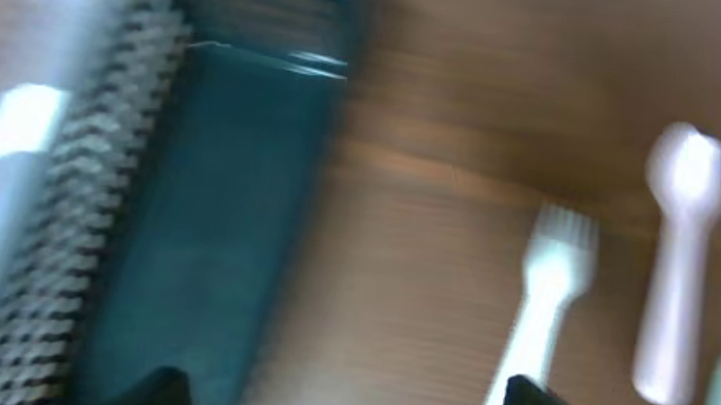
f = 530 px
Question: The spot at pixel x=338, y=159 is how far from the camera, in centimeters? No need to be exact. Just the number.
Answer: 34

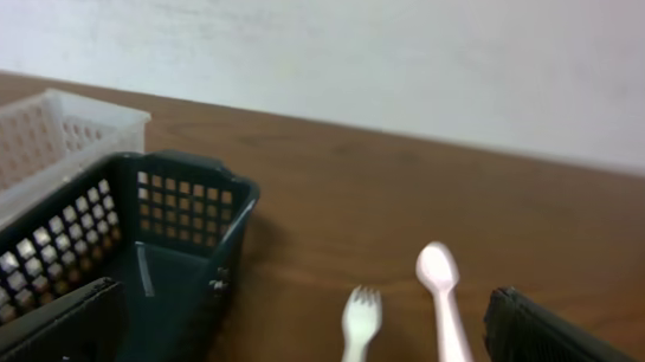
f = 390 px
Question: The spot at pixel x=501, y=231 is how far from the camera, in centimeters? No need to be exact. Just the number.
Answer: 44

